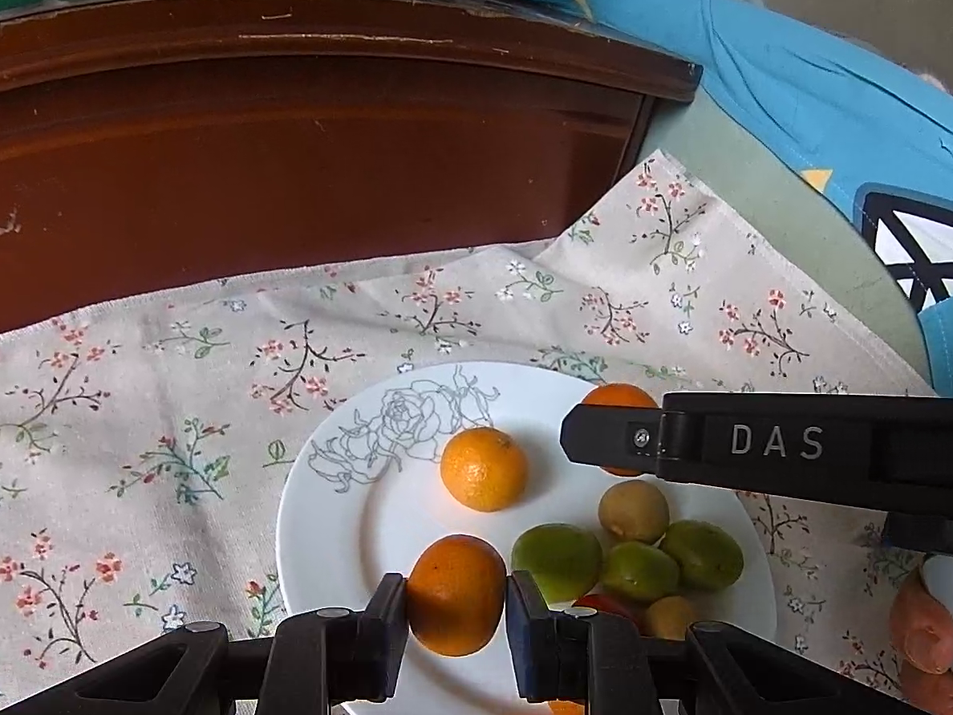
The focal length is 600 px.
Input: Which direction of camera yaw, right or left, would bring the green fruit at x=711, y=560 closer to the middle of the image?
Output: right
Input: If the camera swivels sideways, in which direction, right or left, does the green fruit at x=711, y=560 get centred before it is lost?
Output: right
